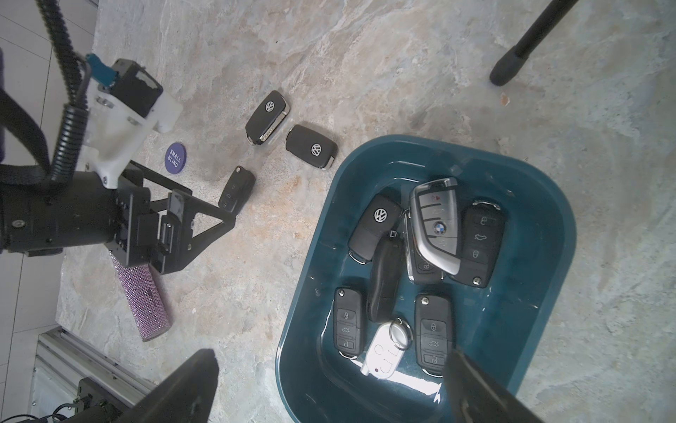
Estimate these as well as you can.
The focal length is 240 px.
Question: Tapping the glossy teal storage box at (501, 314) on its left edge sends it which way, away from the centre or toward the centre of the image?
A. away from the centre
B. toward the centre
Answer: A

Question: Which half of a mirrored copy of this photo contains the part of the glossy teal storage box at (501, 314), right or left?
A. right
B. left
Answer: B

